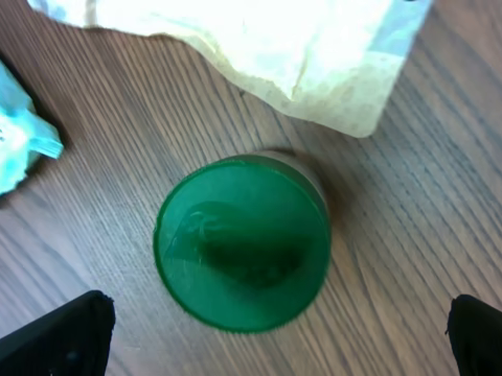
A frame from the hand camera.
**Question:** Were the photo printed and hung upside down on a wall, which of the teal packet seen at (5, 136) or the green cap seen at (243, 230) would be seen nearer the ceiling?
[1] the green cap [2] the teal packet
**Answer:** [1]

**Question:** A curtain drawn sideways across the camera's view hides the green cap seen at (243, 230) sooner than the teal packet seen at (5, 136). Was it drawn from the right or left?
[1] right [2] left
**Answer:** [1]

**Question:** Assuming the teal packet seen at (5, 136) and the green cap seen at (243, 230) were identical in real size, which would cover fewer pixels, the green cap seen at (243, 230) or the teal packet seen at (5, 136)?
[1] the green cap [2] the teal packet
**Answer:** [2]

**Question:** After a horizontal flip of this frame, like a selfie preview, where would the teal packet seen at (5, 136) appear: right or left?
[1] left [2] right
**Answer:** [2]

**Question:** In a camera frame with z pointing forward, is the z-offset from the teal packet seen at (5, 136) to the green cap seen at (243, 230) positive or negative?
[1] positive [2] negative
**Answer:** [2]

